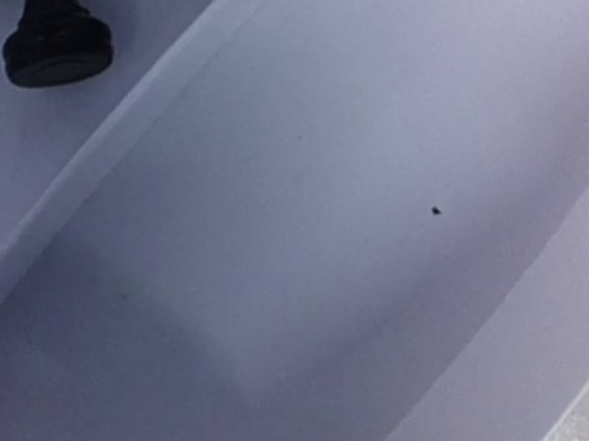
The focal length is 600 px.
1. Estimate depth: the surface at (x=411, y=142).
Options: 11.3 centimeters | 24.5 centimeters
11.3 centimeters
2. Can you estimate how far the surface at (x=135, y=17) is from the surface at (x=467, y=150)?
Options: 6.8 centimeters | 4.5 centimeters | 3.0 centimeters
6.8 centimeters
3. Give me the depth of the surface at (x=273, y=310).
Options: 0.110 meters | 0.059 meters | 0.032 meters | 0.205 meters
0.110 meters
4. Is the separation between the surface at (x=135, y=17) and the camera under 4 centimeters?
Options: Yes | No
No
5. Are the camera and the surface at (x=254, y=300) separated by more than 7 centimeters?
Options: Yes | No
Yes
